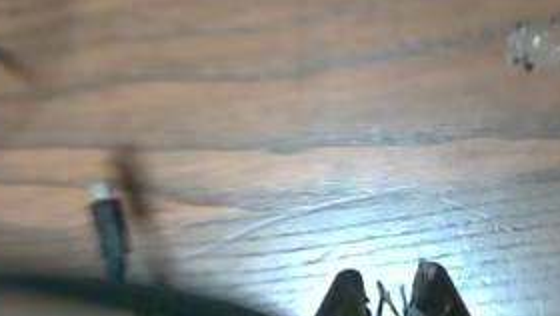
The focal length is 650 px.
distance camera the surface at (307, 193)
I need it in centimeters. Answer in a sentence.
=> That's 23.0 centimetres.
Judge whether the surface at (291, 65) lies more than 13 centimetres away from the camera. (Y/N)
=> Y
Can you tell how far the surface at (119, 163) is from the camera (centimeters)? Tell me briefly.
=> Approximately 25.1 centimetres.
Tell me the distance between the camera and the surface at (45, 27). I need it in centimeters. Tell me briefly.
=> Around 24.8 centimetres.
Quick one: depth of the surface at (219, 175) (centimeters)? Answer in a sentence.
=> Its depth is about 23.9 centimetres.
